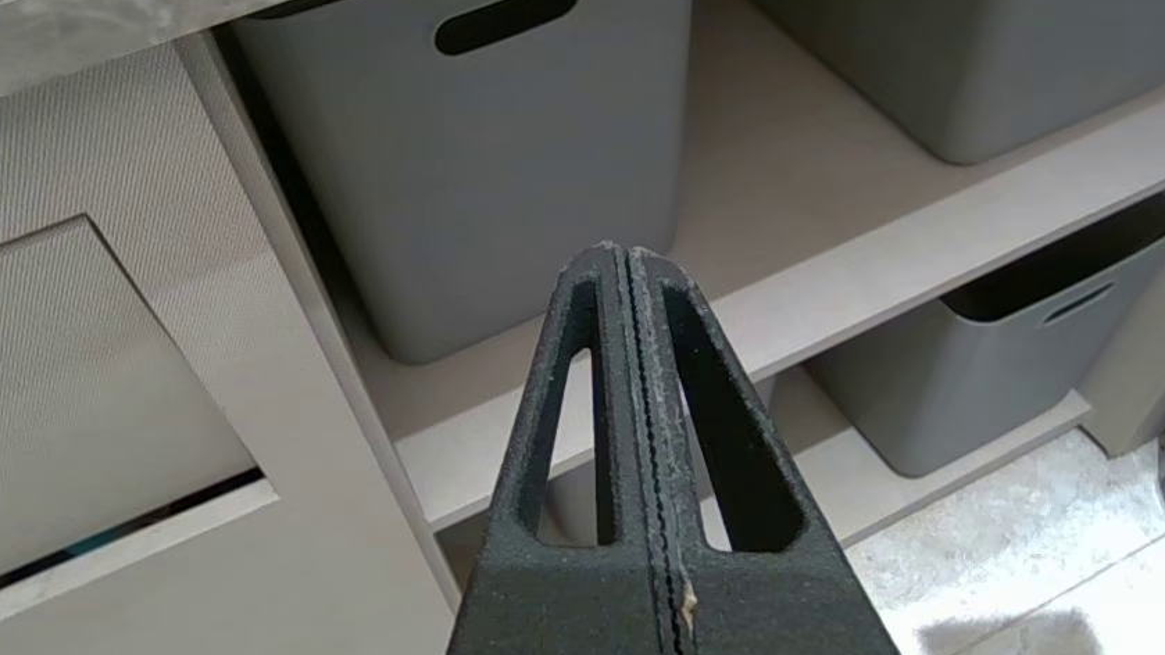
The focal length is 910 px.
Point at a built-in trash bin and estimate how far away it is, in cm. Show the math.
Location: (967, 368)
Opposite edges: (854, 424), (1153, 274)
Apparent span = √((1153 − 854)² + (424 − 274)²) = 335 px
True span ≈ 32.6 cm
Depth = focal length × true span / apparent span = 910 × 32.6 / 335 = 88.6 cm
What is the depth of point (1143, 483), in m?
1.013
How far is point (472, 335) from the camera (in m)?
0.653
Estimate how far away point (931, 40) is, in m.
0.683
